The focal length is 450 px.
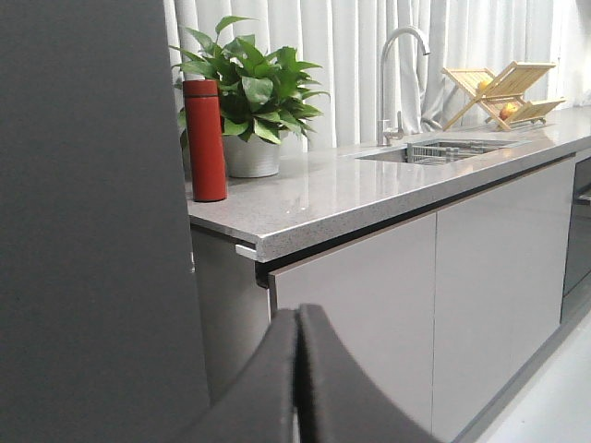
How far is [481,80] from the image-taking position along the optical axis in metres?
2.211

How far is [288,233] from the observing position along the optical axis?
2.231 ft

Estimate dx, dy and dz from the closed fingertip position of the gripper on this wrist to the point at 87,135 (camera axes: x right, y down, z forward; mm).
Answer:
(-212, -108, 337)

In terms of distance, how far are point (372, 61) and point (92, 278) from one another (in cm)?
149.5

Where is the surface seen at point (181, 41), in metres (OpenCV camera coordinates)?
(-0.310, -0.451, 1.199)

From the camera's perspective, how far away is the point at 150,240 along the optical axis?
1.715 feet

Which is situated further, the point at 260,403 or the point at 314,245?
the point at 314,245

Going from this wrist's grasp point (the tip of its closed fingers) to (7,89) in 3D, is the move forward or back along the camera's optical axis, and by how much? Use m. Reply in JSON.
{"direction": "forward", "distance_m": 0.279}

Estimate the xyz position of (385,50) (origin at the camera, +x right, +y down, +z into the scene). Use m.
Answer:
(0.294, -0.550, 1.544)

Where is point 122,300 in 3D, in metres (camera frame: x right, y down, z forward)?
(-0.196, 0.098, 0.505)

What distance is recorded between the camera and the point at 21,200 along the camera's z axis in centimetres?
41.8

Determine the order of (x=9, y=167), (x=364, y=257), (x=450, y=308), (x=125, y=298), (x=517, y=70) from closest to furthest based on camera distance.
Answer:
(x=9, y=167)
(x=125, y=298)
(x=364, y=257)
(x=450, y=308)
(x=517, y=70)

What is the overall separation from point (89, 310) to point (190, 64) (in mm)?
697

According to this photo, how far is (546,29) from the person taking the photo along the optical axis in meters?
2.716

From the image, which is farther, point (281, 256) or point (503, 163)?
point (503, 163)

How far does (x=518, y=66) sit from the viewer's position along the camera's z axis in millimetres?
1875

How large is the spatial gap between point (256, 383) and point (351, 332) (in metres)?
0.782

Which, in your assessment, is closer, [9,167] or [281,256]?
[9,167]

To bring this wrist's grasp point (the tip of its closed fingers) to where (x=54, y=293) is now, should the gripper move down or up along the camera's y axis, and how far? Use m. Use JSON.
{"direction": "down", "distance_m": 0.048}

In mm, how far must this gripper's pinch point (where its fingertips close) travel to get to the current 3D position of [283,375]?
36

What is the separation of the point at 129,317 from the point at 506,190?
103.4 centimetres

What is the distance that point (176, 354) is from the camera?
1.854 ft

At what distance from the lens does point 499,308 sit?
1305 millimetres

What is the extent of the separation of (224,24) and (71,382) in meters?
0.840

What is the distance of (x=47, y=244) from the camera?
43.9cm

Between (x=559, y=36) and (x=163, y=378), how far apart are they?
3230 mm

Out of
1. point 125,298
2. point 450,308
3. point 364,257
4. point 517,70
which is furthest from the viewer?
point 517,70
